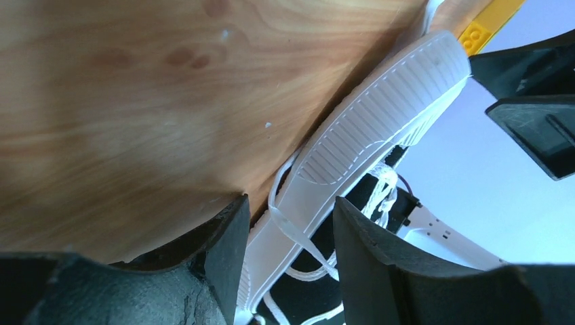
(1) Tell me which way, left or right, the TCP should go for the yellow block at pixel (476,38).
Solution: That's right.
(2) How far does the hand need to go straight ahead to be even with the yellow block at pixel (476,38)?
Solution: Around 12.1 inches forward.
